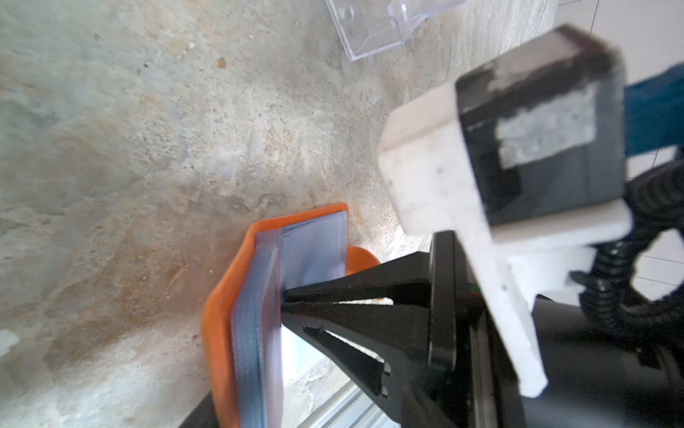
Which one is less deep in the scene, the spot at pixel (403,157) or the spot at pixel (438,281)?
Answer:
I'd say the spot at pixel (403,157).
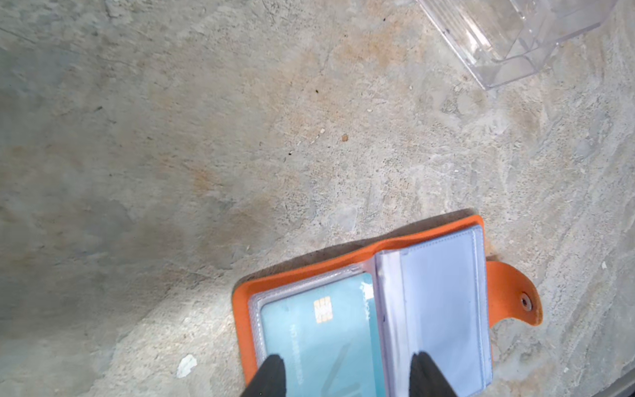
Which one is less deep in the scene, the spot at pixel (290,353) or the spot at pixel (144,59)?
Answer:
I'd say the spot at pixel (144,59).
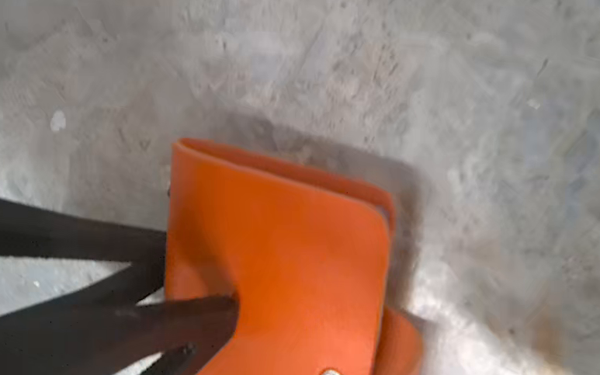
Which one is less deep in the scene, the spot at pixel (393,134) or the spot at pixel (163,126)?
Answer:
I'd say the spot at pixel (393,134).
